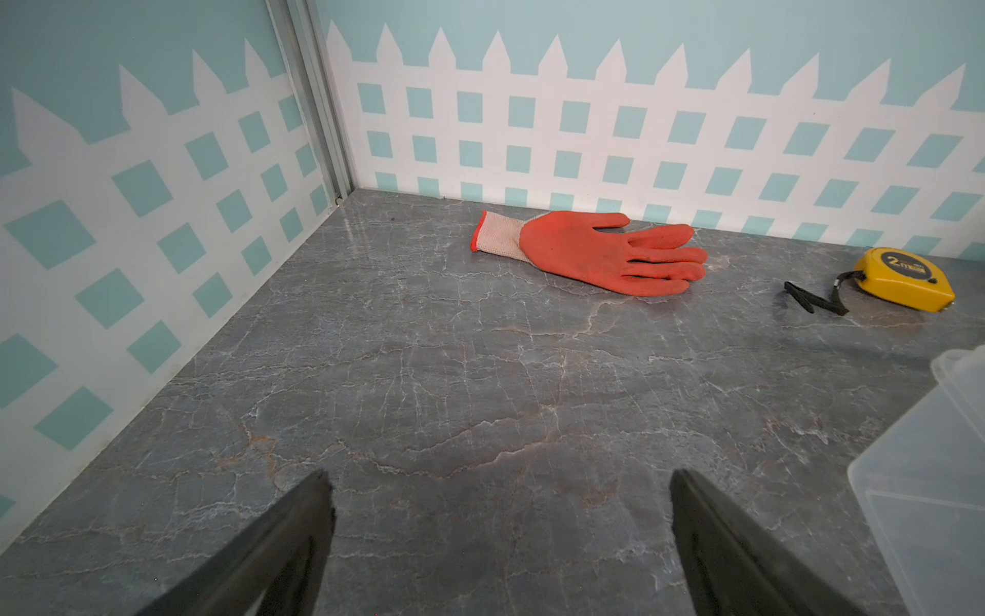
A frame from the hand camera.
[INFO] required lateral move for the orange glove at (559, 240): right
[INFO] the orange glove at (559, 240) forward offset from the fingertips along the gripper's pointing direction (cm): 27.1
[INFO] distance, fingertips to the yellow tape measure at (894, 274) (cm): 42.1
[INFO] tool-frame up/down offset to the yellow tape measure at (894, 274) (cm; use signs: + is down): 3.3
